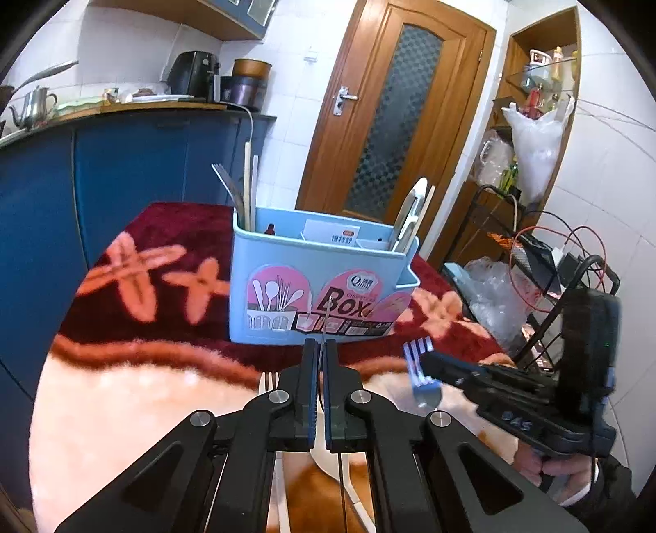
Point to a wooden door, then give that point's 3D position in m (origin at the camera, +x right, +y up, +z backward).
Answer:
[394,107], at (0.400, 0.967, -1.131)

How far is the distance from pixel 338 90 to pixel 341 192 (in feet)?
2.02

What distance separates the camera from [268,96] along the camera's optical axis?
4.024ft

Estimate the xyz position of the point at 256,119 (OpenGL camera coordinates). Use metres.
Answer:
(-0.356, 0.867, -1.131)

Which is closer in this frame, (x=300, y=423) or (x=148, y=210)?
(x=300, y=423)

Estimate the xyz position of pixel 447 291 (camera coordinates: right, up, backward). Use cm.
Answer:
(22.6, -2.0, -42.2)

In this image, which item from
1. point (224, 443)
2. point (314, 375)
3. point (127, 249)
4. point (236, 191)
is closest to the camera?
point (224, 443)

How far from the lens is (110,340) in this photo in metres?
0.17

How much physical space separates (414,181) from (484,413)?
1.49 metres

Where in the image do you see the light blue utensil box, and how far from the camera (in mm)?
(320, 279), 203 mm

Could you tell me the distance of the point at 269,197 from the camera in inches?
62.68

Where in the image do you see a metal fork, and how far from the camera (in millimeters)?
(326,320), 235 millimeters

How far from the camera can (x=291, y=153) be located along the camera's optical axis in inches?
55.87

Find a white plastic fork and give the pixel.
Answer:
[281, 502]

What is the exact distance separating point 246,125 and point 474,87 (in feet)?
4.38

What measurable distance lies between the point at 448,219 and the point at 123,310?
1.52m

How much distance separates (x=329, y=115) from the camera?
3.874ft

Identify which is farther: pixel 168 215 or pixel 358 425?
pixel 168 215

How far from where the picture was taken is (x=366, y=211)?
1.50 m

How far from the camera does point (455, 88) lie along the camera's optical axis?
998mm

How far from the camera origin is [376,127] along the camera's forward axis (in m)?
1.21
